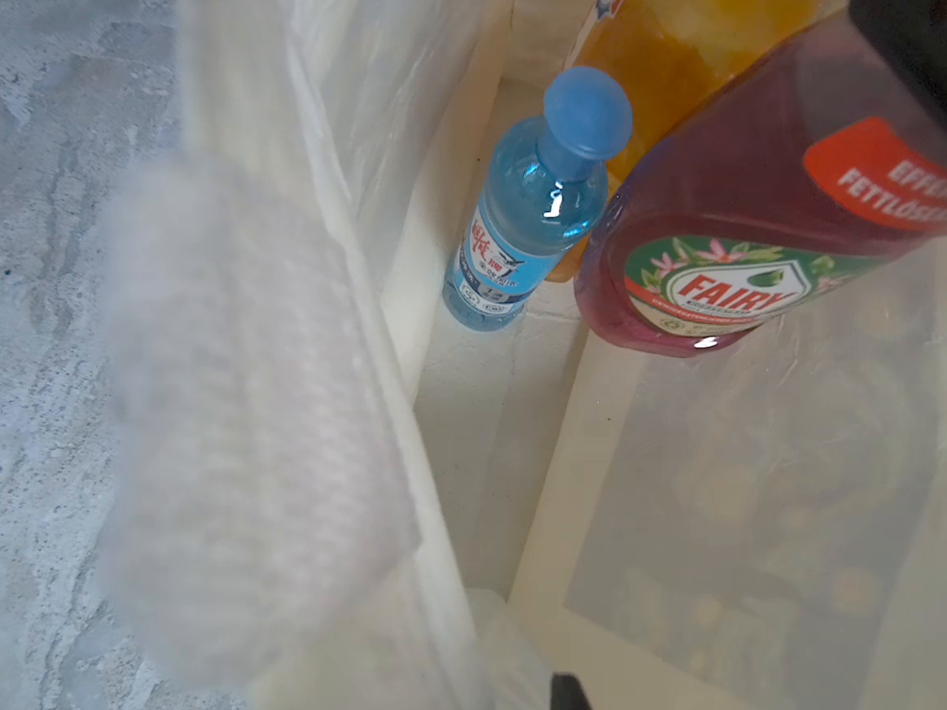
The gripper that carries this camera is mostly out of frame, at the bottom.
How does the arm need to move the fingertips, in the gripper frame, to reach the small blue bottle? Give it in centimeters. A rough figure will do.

1 centimetre right, 6 centimetres up and 15 centimetres forward

